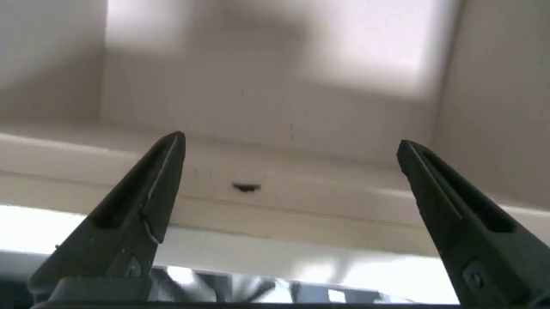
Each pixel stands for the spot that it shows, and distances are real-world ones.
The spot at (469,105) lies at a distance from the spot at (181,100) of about 260 mm.
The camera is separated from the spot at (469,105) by 243 mm.
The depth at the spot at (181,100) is 270 mm.
